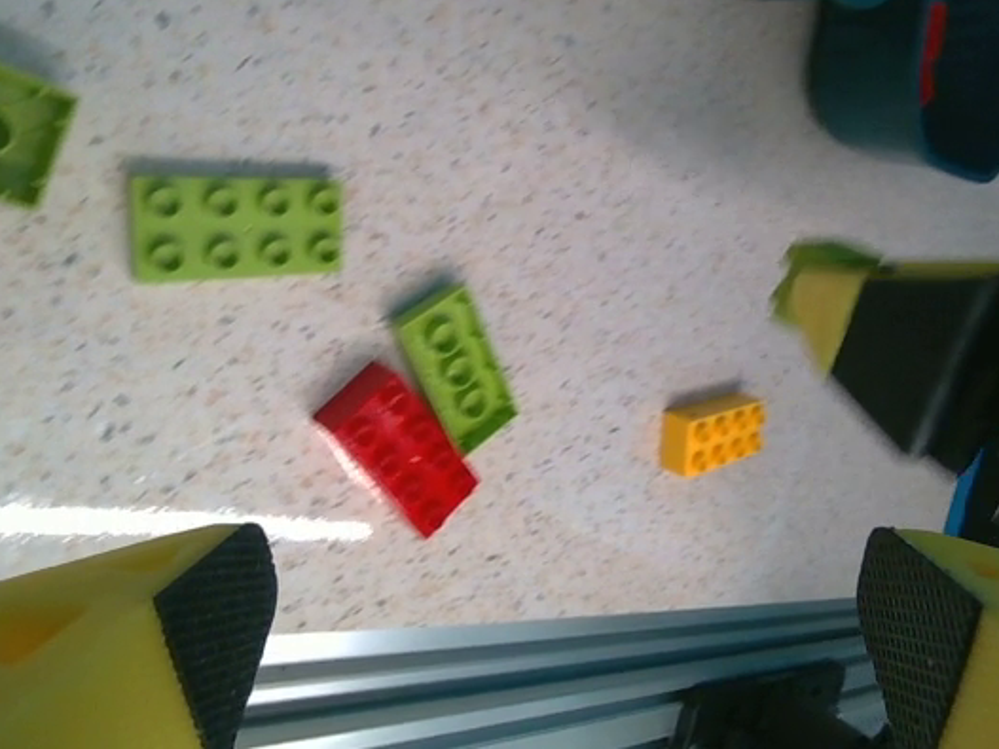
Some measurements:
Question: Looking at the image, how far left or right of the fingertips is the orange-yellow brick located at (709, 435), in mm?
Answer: Right 74 mm

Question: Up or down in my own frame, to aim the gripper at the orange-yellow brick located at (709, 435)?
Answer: Down

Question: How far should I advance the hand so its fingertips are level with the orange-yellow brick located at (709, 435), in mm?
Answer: About 241 mm

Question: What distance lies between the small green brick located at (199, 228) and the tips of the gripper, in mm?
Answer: About 175 mm

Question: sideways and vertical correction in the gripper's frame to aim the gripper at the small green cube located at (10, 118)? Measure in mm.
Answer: Left 136 mm / up 30 mm

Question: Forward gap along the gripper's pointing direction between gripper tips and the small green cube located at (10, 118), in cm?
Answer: About 10.8 cm

